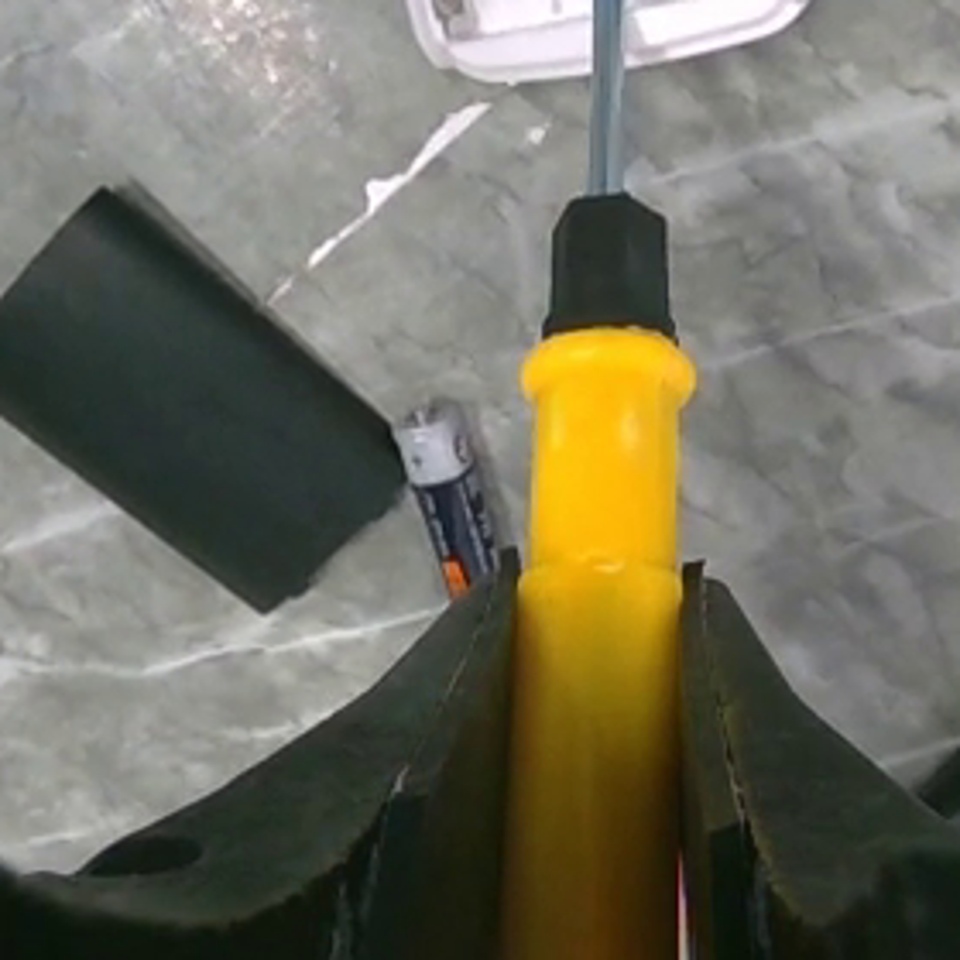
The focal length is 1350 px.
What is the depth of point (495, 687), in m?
0.123
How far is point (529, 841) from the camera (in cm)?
12.0
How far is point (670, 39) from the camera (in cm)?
18.1
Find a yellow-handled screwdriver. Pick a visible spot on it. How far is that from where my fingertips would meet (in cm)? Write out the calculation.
Where the fingertips would meet: at (597, 607), depth ≈ 14.9 cm
Yellow-handled screwdriver: at (594, 773), depth ≈ 12.2 cm
Forward = object depth - fingertip depth = 12.2 - 14.9 = -2.7 cm
Right of the fingertips ≈ 0.1 cm
Down from the fingertips ≈ 1.2 cm
Distance = √(forward² + right² + down²) = √((-2.7)² + 0.1² + 1.2²) = 3.0 cm
